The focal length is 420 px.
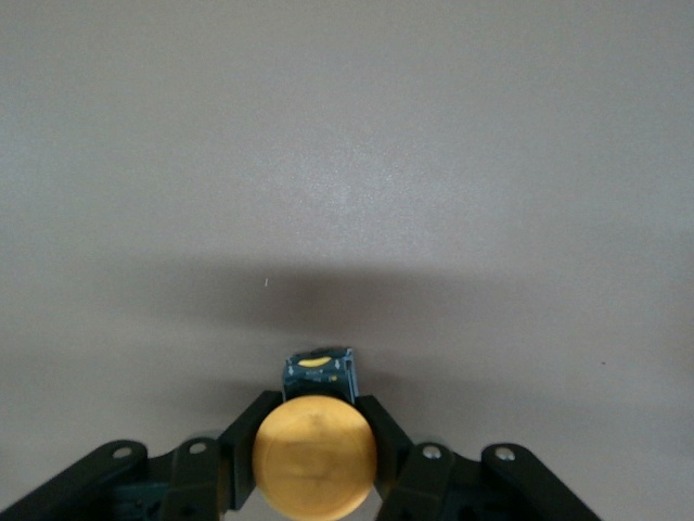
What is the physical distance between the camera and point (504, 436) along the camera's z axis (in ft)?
0.67

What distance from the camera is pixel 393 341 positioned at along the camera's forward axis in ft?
0.66

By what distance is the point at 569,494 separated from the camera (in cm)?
9.7

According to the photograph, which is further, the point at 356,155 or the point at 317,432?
the point at 356,155

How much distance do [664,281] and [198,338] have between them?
22.7 centimetres

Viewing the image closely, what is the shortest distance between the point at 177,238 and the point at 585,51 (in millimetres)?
212

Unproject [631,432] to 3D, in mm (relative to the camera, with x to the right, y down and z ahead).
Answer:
(139, 84, 205)

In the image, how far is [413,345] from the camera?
0.665ft

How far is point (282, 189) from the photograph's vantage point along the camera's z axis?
0.653ft

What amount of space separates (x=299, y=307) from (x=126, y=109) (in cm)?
12.5

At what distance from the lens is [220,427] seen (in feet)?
0.42

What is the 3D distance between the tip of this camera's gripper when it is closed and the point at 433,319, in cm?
7.1

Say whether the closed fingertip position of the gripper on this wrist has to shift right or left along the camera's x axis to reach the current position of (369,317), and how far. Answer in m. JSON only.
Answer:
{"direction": "right", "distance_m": 0.020}

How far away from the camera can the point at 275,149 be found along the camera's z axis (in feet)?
0.65

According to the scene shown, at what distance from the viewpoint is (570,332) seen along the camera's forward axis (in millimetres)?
202

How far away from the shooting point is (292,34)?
19.5 cm

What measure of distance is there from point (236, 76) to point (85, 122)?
0.249 feet

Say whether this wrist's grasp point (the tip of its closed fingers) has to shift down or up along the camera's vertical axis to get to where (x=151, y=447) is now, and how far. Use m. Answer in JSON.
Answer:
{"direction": "down", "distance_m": 0.032}

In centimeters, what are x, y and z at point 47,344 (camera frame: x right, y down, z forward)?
(-14.8, 4.0, 20.3)

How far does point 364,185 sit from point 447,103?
0.178ft

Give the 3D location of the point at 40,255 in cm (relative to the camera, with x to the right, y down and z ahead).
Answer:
(-15.0, -0.3, 20.1)

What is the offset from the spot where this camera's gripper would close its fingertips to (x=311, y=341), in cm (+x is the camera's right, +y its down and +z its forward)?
(-0.8, -2.2, 3.9)

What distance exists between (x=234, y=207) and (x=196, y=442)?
112mm

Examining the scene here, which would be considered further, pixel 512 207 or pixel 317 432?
pixel 512 207

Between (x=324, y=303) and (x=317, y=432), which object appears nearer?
(x=317, y=432)
